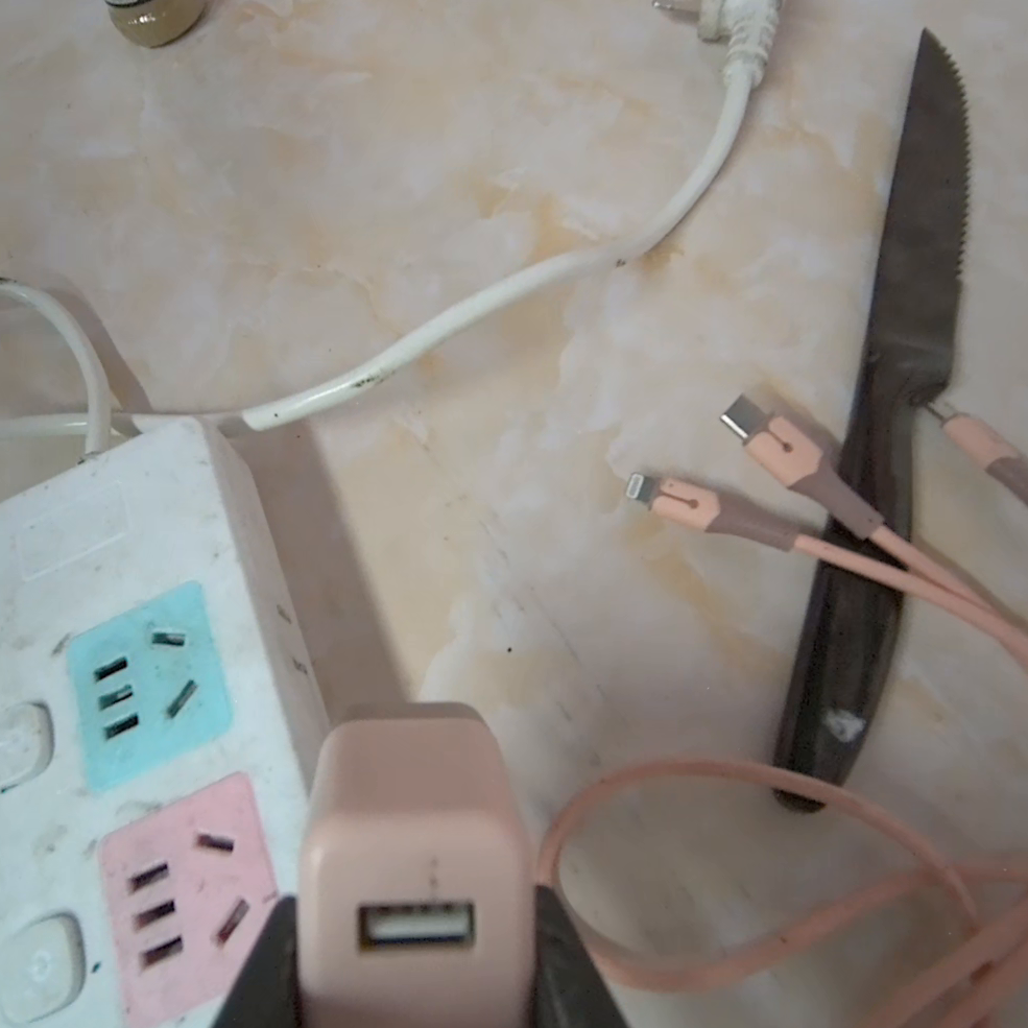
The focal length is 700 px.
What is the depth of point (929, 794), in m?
0.142
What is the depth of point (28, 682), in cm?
15.7
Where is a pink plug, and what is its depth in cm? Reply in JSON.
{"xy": [407, 790], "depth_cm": 8.1}
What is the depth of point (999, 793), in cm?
14.0
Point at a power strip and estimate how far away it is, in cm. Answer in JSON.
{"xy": [18, 629], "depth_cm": 16.3}
